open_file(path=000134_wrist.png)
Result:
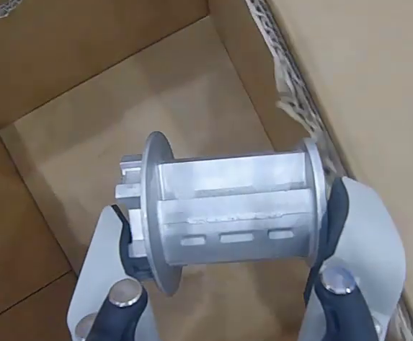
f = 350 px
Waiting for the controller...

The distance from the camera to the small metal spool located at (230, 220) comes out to 104 millimeters.
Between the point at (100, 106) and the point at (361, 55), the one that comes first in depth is the point at (361, 55).
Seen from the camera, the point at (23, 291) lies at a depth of 261 millimeters.
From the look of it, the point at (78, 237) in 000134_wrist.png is 324 millimeters from the camera.
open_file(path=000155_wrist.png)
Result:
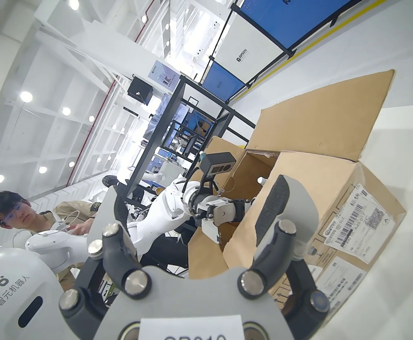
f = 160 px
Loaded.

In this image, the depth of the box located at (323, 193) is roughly 189 millimeters.
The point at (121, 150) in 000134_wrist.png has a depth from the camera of 315 millimeters.
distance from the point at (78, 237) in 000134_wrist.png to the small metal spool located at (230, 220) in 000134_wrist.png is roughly 257 millimeters
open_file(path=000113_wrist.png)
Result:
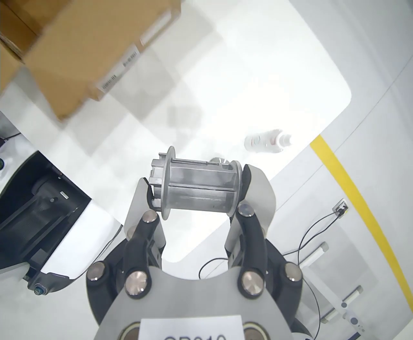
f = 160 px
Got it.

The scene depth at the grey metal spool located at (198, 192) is 108 millimeters.
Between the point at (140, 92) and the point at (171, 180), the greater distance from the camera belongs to the point at (140, 92).
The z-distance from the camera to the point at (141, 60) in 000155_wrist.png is 3001 millimeters.
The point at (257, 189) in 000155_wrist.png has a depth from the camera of 502 millimeters.
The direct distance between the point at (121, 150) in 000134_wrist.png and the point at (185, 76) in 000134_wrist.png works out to 86 millimeters.
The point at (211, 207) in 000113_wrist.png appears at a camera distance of 111 millimeters.
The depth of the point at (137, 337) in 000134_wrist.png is 87 millimeters.
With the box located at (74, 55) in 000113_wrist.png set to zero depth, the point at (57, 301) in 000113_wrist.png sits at 767 millimeters.
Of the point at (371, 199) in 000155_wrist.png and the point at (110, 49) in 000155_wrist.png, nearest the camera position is the point at (371, 199) in 000155_wrist.png.
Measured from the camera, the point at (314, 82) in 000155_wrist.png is 1580 millimeters away.
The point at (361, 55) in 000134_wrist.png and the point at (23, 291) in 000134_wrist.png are 269 millimeters apart.
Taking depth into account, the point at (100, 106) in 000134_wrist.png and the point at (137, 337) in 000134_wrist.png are 259 millimeters apart.
